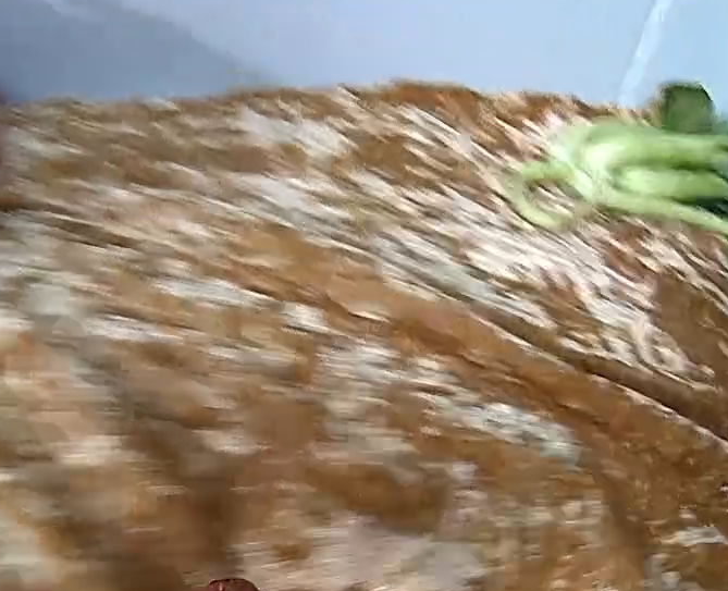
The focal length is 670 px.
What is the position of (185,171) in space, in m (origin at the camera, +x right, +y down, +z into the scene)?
(-0.066, -0.049, 0.250)

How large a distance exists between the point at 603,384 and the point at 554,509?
4.3 cm

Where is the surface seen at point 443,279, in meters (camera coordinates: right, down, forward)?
(0.028, -0.006, 0.238)

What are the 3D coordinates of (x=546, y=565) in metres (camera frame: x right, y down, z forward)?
(0.054, 0.072, 0.174)

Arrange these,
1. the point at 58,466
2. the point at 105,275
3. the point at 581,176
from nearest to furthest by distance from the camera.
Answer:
1. the point at 58,466
2. the point at 105,275
3. the point at 581,176

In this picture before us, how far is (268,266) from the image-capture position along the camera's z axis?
0.21 meters

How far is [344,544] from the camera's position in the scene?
0.17m

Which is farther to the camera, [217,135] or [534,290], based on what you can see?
[217,135]

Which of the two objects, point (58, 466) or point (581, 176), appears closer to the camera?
point (58, 466)

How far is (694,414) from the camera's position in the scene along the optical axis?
222 millimetres

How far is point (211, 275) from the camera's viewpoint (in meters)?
0.21

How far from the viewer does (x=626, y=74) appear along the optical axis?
355mm

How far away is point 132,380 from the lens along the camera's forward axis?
17.8cm

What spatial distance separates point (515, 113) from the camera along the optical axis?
0.35 metres

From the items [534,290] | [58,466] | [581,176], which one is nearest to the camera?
[58,466]

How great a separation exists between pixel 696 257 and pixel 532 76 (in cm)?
12.7

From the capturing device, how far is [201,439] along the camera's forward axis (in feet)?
0.57

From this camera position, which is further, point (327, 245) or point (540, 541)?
point (327, 245)

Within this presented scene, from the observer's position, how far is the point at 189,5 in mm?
279

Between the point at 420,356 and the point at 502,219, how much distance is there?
93mm

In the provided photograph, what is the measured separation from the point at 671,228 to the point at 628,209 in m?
0.03

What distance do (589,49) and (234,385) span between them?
28.0 cm

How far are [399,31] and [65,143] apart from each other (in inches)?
6.53
